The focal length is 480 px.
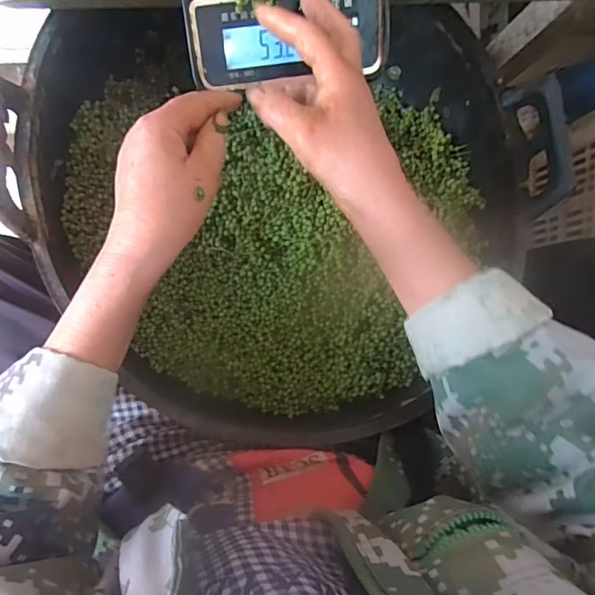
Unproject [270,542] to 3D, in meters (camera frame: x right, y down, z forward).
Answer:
(-0.015, 0.138, 0.253)

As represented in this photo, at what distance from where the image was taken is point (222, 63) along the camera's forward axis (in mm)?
384

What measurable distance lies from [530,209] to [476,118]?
124 millimetres

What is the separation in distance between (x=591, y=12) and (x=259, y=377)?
477mm

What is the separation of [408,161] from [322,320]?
0.649 ft

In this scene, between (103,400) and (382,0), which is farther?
(382,0)

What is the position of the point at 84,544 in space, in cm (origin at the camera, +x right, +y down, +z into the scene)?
(-13.9, 16.0, 28.4)

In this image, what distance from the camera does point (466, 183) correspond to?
538mm

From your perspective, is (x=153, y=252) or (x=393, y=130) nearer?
(x=153, y=252)

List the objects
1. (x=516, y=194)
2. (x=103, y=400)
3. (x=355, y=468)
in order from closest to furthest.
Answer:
(x=103, y=400), (x=355, y=468), (x=516, y=194)

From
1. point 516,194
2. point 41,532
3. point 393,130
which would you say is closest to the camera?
point 41,532

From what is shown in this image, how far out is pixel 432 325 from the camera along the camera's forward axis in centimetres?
31.7

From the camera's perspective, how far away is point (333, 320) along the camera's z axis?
0.48 metres

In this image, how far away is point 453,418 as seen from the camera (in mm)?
329

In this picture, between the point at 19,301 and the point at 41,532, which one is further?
the point at 19,301

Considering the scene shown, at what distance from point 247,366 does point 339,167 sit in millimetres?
234

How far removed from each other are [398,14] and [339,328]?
1.100 feet

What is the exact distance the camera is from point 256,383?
46.0cm

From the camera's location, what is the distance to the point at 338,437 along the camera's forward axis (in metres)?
0.40

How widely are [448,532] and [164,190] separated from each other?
0.24 meters

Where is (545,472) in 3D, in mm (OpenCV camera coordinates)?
(145, 104, 281)

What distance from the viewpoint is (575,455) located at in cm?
26.4

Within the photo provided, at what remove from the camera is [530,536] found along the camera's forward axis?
26.7 cm
